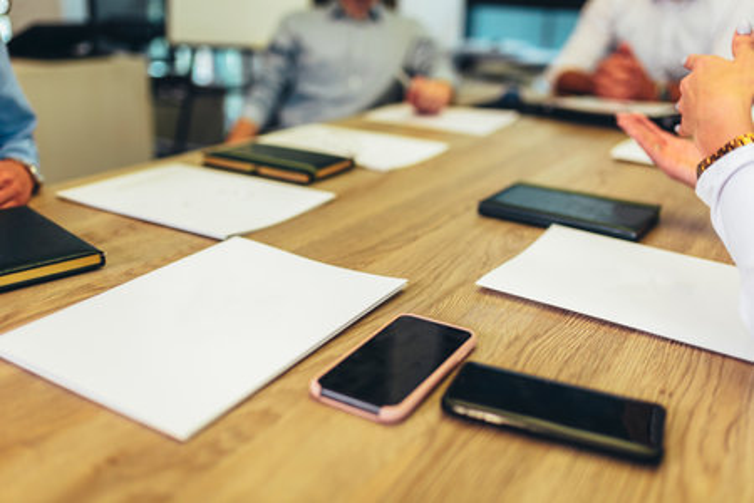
**Question:** From this photo, how wide is the pink phone case at 414,396?
**Answer:** about 6.0 centimeters

**Question:** What's the real length of the closed notebook with pages at 277,161, longest dimension?
**Answer:** about 17.6 centimeters

**Question:** Please, the length of the black notebook at 572,210?
**Answer:** about 18.7 centimeters

**Question:** Let me know the length of the black smartphone at 558,411.
**Answer:** about 15.0 centimeters

**Question:** Hey, how wide's the smartphone with pink case at 394,368?
**Answer:** about 6.2 centimeters

**Question:** In terms of distance to the camera, which is greater: the black smartphone at 558,411 or the closed notebook with pages at 277,161?
**Answer:** the closed notebook with pages

**Question:** Next: the black notebook at 572,210 or the pink phone case at 414,396, which is closer to the camera?
**Answer:** the pink phone case

